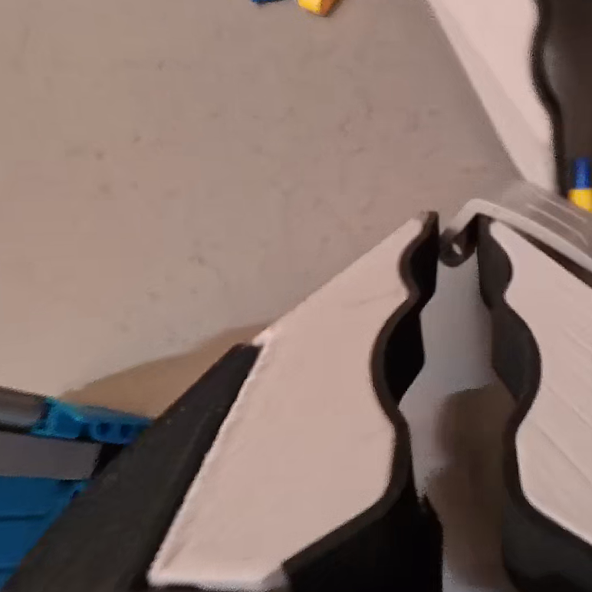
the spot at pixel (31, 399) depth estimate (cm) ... 13.7
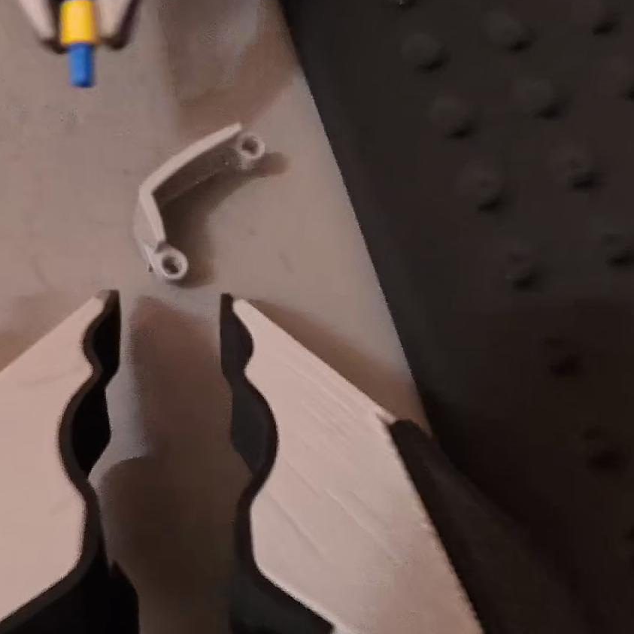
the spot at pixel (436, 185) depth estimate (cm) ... 16.6
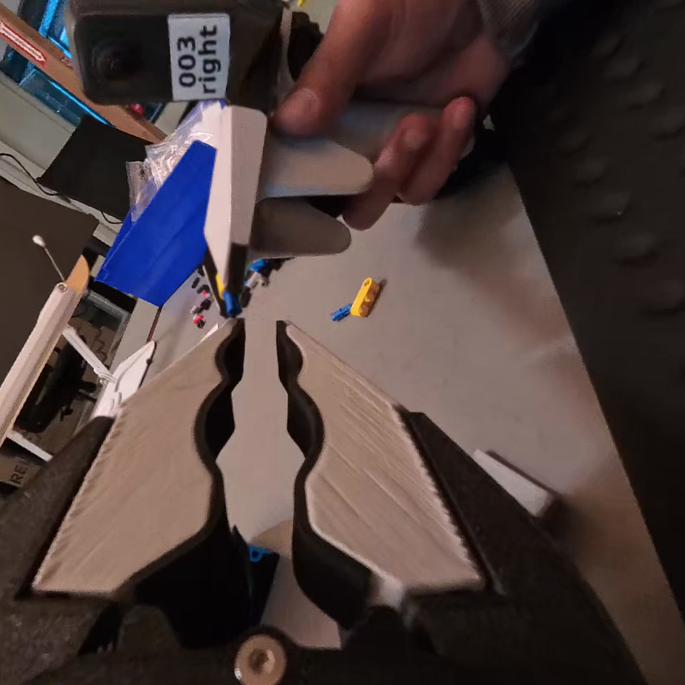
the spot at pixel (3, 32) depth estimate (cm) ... 347.6
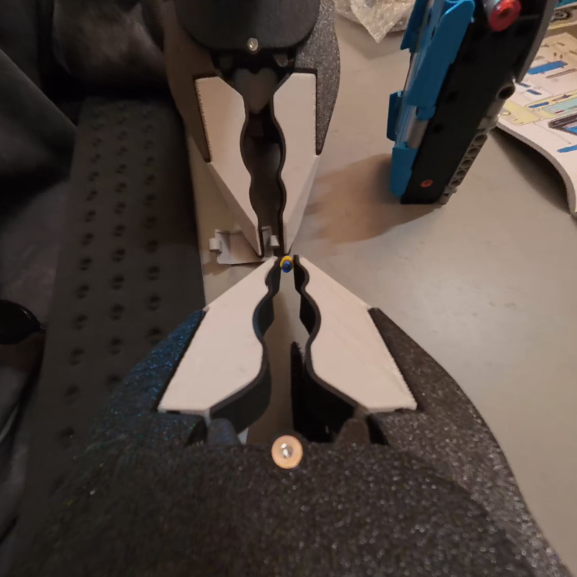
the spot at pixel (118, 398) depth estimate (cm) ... 6.6
